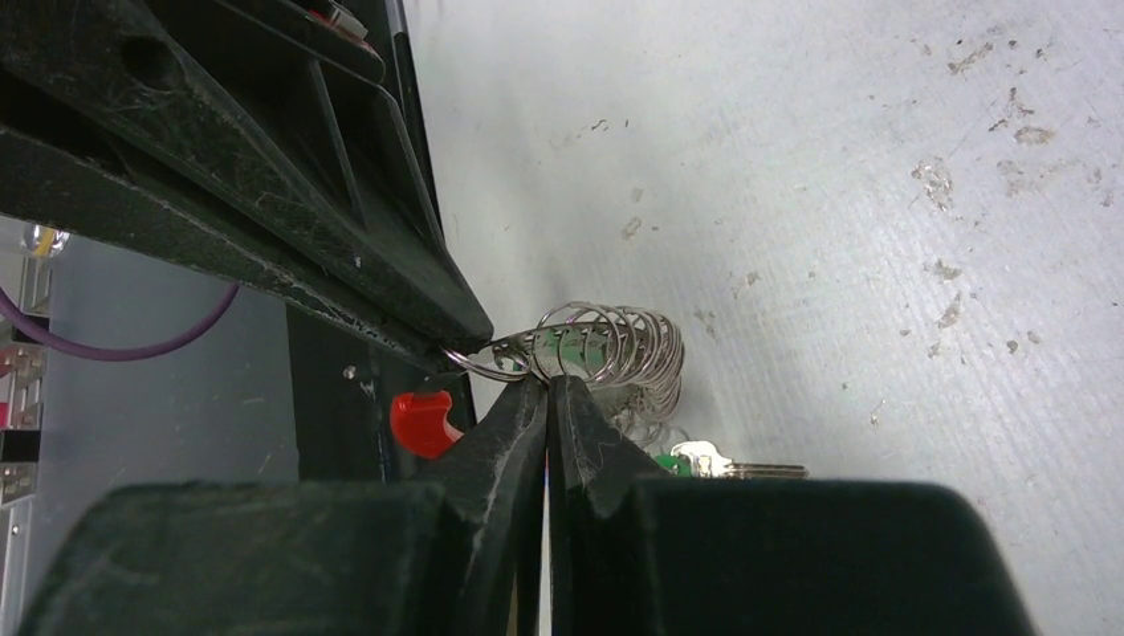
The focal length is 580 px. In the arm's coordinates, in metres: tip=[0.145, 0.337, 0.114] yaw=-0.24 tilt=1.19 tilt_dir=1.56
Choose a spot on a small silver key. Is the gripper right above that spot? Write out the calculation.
Small silver key: pixel (712, 457)
Where the gripper would land: (683, 418)
Gap right in the image ≈ 0.011 m
Gap up in the image ≈ -0.017 m
Image right, in the arm's axes = (cos(yaw), sin(yaw)) = (cos(-0.24), sin(-0.24)) = (0.971, -0.238)
Image up, in the arm's axes = (-sin(yaw), cos(yaw)) = (0.238, 0.971)
Move = gap right · image right + gap up · image up = 0.011 · (0.971, -0.238) + (-0.017) · (0.238, 0.971) = (0.007, -0.019) m
Target = tip + move = (0.145, 0.337) + (0.007, -0.019) = (0.152, 0.318) m
Length of the move = √(0.007² + (-0.019)²) = 0.02025 m
Lined up (within 0.02 m)? 0.02025 ≥ 0.02, so no
